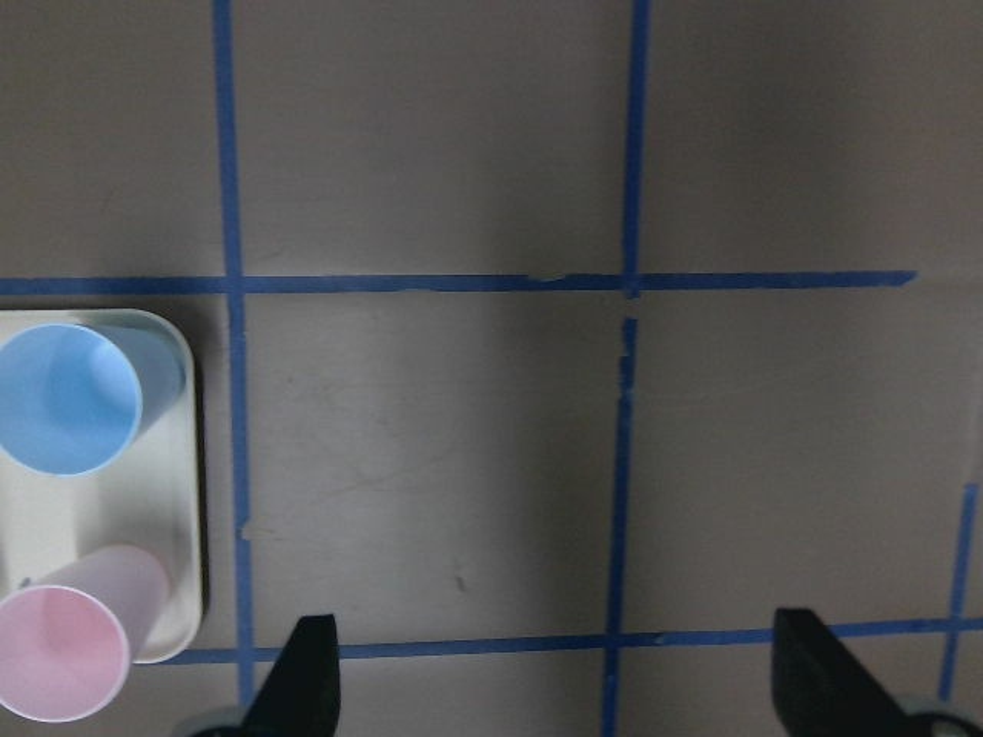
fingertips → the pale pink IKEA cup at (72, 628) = 392 mm
